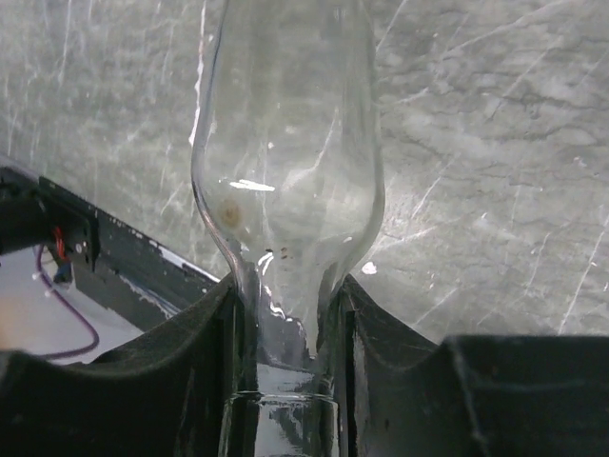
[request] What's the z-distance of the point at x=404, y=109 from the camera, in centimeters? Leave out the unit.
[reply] 23.9
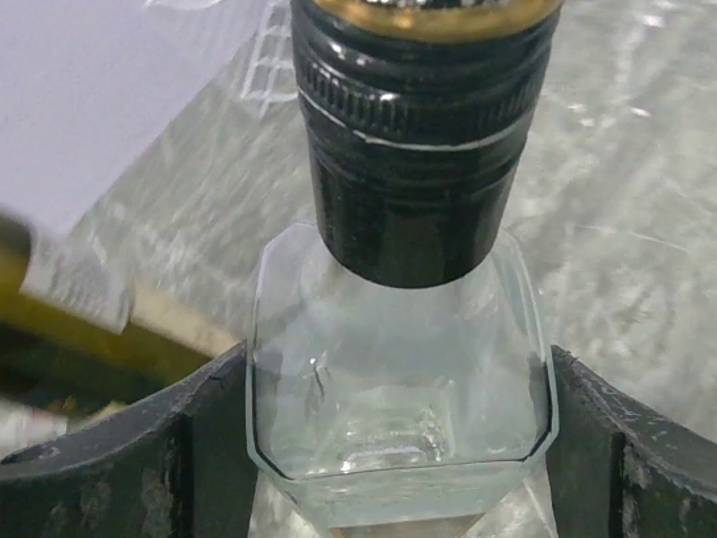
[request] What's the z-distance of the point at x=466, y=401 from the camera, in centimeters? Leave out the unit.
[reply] 11.8
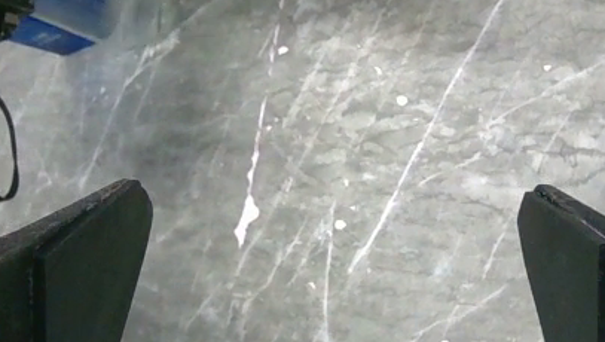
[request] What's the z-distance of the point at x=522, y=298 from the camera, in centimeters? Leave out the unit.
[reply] 37.0
